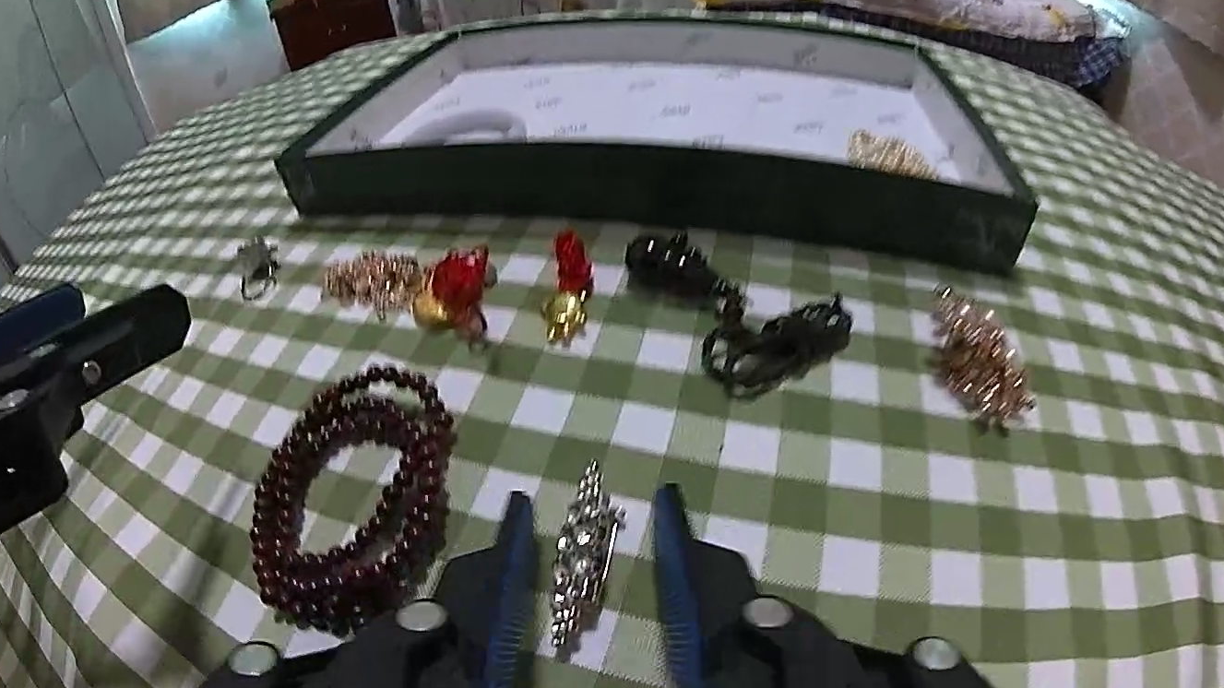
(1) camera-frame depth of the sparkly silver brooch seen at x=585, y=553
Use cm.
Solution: I'd say 12.4 cm.
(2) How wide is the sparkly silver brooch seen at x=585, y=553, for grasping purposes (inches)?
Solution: That'd be about 0.5 in.
